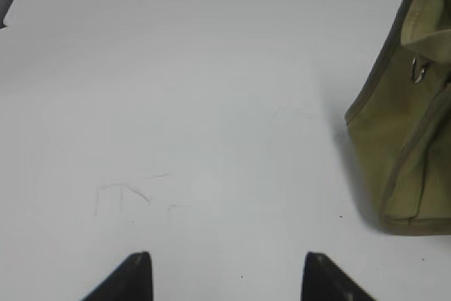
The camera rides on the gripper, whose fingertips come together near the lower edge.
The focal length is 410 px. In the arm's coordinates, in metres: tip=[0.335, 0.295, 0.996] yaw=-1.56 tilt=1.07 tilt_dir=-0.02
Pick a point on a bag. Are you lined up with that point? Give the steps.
Bag: pixel (421, 145)
Going straight down, the gripper lands: below the picture
Offset right in the picture ≈ 0.163 m
Offset up in the picture ≈ 0.182 m
Picture right, in the arm's axes = (cos(yaw), sin(yaw)) = (cos(-1.56), sin(-1.56)) = (0.011, -1.000)
Picture up, in the arm's axes = (-sin(yaw), cos(yaw)) = (1.000, 0.011)
Move = offset right × picture right + offset up × picture up = 0.163 × (0.011, -1.000) + 0.182 × (1.000, 0.011) = (0.184, -0.161) m
Goal = tip + move = (0.335, 0.295) + (0.184, -0.161) = (0.519, 0.134) m
Length of the move = √(0.184² + (-0.161)²) = 0.244 m
Lined up (within 0.02 m)? 0.244 ≥ 0.02, so no
